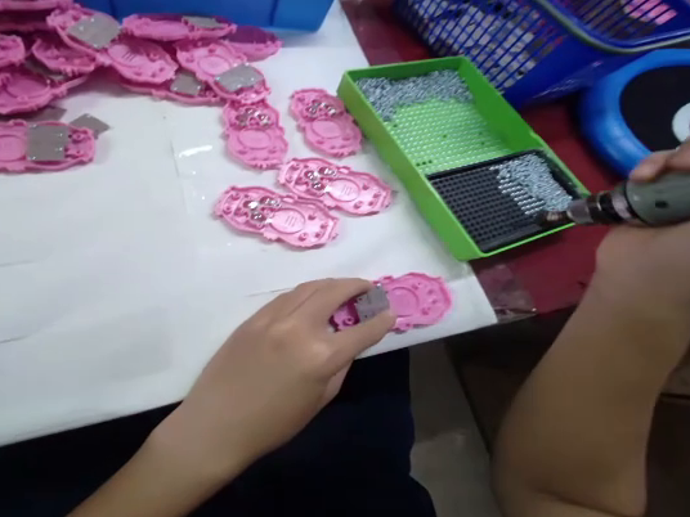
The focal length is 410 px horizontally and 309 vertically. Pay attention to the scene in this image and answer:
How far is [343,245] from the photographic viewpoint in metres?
0.324

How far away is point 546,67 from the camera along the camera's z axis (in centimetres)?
35.1

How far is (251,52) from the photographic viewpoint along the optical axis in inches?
13.73

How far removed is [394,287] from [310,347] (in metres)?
0.113

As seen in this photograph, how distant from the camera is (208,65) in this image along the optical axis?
1.052 feet

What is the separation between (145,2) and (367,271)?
358 millimetres

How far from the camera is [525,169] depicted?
1.234 feet

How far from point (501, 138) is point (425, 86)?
10.1 centimetres

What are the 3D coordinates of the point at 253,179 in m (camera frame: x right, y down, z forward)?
(-0.074, -0.084, 0.314)

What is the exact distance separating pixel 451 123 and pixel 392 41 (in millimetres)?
158

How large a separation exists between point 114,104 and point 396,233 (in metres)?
0.273

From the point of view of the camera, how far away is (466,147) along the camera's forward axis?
38.4 cm

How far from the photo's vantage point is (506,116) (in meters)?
0.386

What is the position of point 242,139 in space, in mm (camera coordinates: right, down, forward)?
(-85, -132, 320)

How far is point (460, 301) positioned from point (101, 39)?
0.392 meters

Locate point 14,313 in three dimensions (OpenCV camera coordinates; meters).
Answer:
(-0.202, 0.045, 0.241)

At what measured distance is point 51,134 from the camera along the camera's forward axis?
26.7cm

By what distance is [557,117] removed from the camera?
462mm
